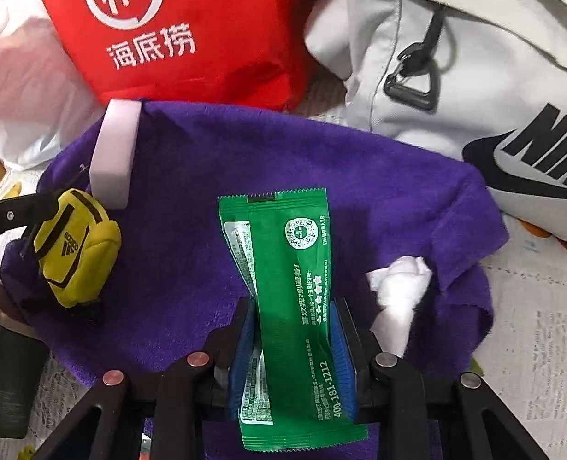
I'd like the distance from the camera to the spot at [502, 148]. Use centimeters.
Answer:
12.3 cm
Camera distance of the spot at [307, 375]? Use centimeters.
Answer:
10.6 cm
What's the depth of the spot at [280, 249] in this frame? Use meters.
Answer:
0.128 m
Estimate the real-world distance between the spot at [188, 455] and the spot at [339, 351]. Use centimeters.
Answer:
6.1 cm
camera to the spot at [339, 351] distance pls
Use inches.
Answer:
3.5 in
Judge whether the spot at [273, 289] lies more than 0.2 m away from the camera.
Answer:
No
